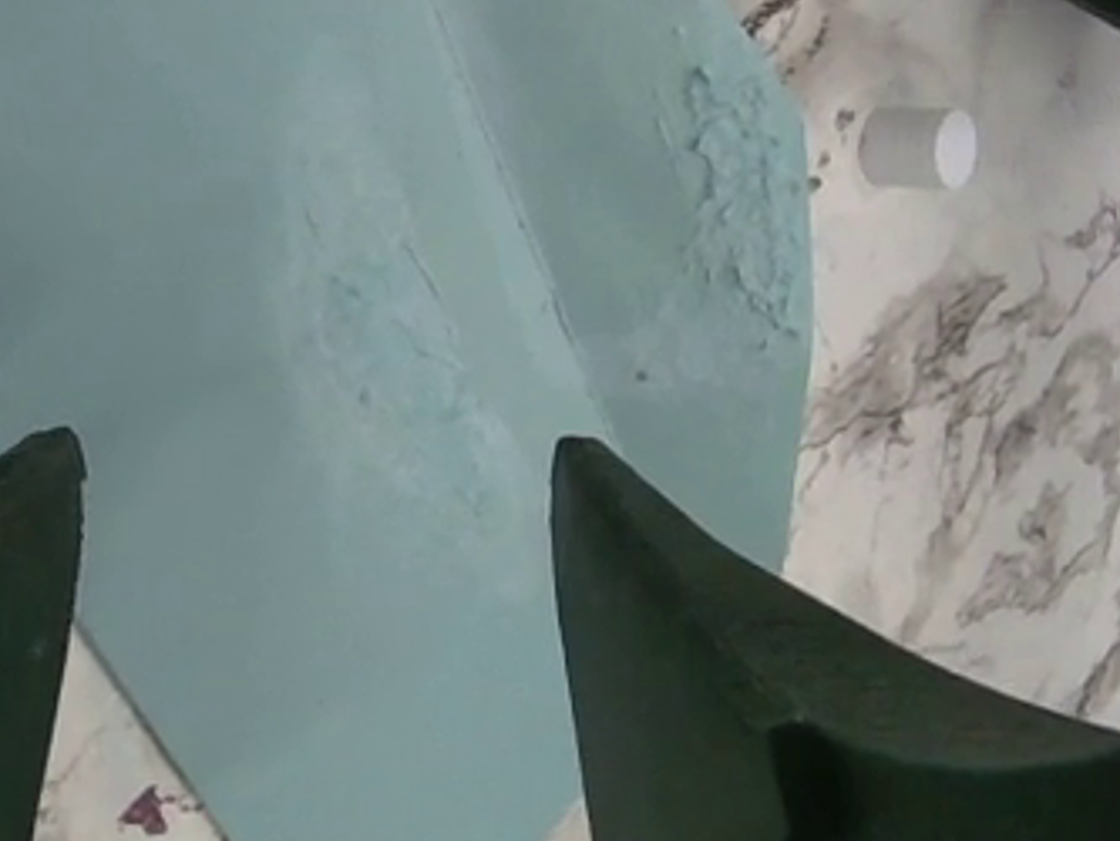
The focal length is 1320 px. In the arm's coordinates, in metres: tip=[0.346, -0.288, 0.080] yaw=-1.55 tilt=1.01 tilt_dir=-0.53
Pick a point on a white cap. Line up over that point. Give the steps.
White cap: pixel (913, 146)
Spot straight below the gripper: (63, 402)
Error right in the image ~ 0.216 m
Error up in the image ~ 0.044 m
Image right, in the arm's axes = (cos(yaw), sin(yaw)) = (cos(-1.55), sin(-1.55)) = (0.021, -1.000)
Image up, in the arm's axes = (-sin(yaw), cos(yaw)) = (1.000, 0.021)
Move = error right * image right + error up * image up = 0.216 * (0.021, -1.000) + 0.044 * (1.000, 0.021) = (0.049, -0.215) m
New position = tip + move = (0.346, -0.288) + (0.049, -0.215) = (0.395, -0.503) m
Length of the move = sqrt(0.049**2 + (-0.215)**2) = 0.221 m
Lined up before moving (within 0.02 m)? 0.221 >= 0.02, so no
